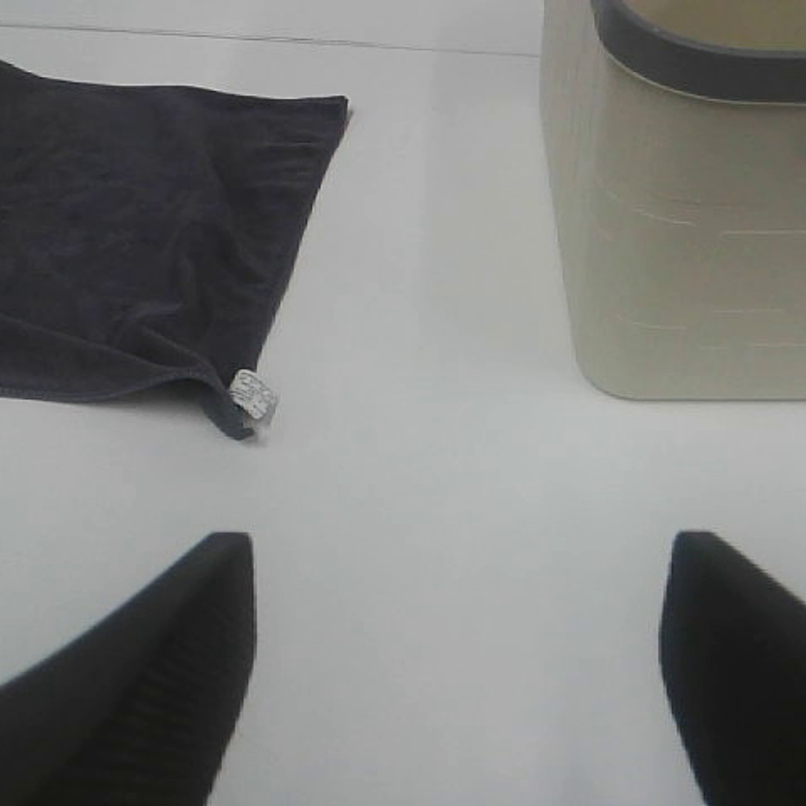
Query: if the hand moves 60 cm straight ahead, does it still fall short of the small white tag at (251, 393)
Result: no
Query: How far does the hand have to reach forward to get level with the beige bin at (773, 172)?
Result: about 235 mm
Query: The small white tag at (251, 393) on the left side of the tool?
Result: yes
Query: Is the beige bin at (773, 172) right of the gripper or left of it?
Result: right
